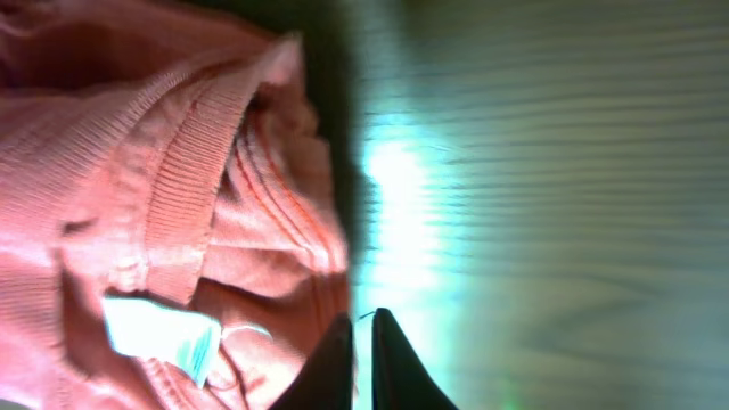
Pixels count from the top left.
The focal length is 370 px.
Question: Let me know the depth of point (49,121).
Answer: Its depth is about 0.083 m.

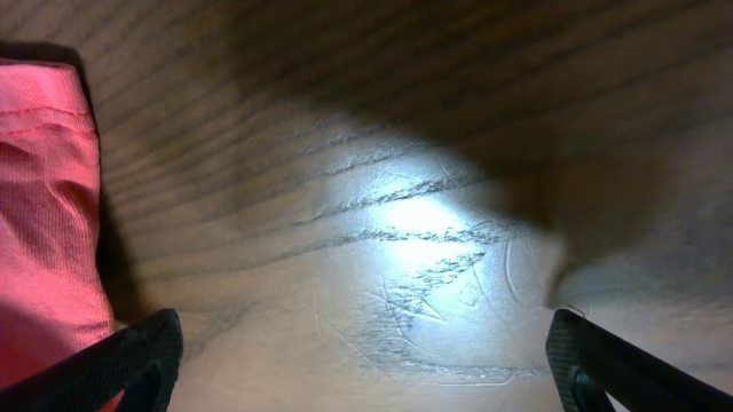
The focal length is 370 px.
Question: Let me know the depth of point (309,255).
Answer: Its depth is about 0.115 m.

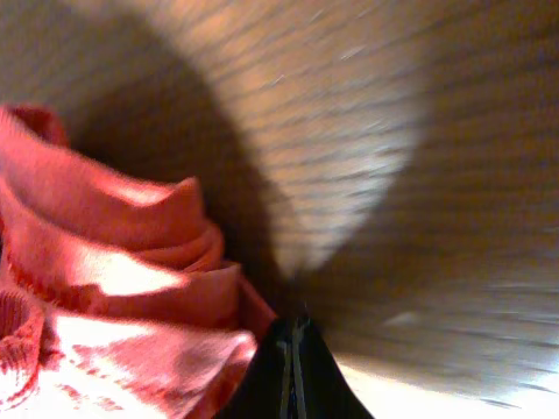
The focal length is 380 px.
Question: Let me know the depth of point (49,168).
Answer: Its depth is about 0.077 m.

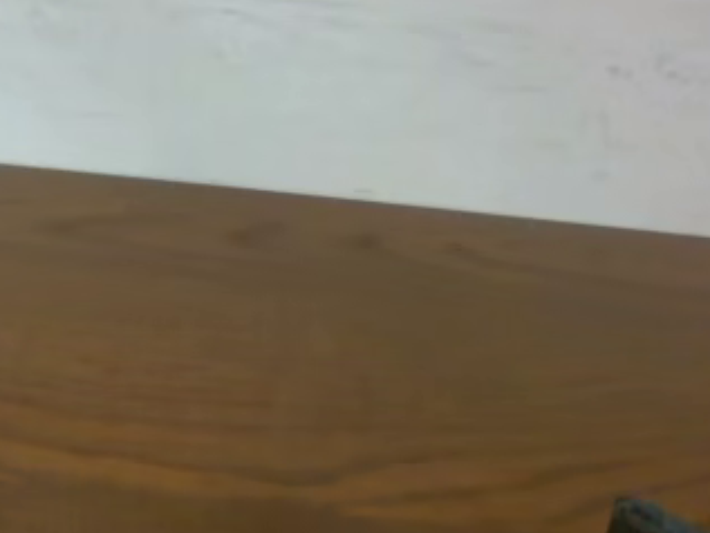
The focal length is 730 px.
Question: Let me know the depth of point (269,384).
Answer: Its depth is about 0.389 m.

